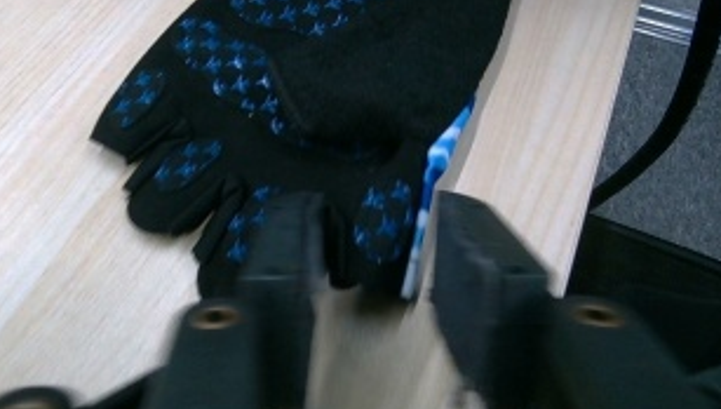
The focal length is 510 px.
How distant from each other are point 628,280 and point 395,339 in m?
0.232

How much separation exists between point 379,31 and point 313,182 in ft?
0.149

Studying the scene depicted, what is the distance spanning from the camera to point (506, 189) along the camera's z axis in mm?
128

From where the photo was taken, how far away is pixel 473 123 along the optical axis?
0.137 meters

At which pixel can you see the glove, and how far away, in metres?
(329,57), 0.116 metres

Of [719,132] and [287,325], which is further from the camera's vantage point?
[719,132]

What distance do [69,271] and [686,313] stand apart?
0.752ft

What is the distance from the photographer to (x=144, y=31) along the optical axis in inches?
5.91

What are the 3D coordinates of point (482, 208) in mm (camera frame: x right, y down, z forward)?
(21, 1, 90)

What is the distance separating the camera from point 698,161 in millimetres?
806

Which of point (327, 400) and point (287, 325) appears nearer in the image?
point (287, 325)

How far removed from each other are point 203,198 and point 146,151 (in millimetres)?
22

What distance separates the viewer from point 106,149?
0.126 metres

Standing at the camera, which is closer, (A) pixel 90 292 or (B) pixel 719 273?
(A) pixel 90 292

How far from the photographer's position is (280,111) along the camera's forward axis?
0.111 metres

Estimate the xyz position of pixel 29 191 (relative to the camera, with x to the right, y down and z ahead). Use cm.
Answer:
(-8.4, -0.3, 12.4)

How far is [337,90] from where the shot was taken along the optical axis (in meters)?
0.106

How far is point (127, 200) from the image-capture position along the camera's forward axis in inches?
4.82
